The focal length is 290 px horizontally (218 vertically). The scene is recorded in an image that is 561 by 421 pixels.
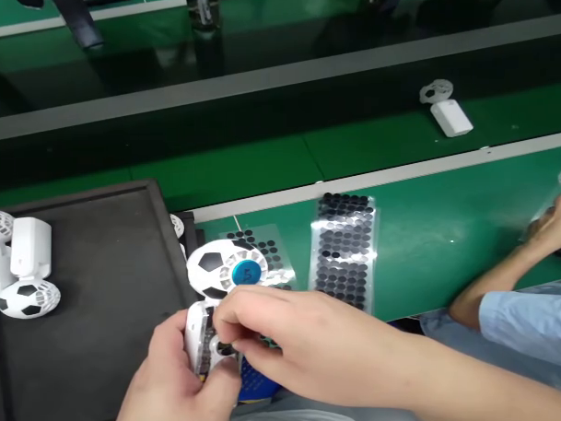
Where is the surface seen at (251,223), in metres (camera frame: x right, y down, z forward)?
(-0.062, 0.038, 0.599)

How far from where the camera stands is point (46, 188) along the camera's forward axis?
595 millimetres

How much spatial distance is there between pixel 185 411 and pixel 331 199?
56.6 cm

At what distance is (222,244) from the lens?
0.693 ft

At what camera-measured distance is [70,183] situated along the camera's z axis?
60.1 centimetres

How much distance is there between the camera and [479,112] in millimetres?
821

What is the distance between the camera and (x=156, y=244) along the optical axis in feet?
1.268

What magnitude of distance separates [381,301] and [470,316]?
14.4cm

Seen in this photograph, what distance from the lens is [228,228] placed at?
1.917 ft

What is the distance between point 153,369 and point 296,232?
1.531 feet

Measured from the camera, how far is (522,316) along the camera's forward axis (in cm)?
45.9

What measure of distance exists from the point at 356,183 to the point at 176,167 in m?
0.397

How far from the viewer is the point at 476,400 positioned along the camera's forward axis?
15.2 centimetres

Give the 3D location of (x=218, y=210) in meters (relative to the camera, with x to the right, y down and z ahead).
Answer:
(-0.134, 0.001, 0.606)

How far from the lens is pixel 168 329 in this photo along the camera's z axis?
18.8 centimetres

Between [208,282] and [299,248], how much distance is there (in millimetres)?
404

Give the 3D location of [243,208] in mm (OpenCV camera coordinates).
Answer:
(-81, -5, 615)

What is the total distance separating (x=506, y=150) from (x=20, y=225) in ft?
3.233
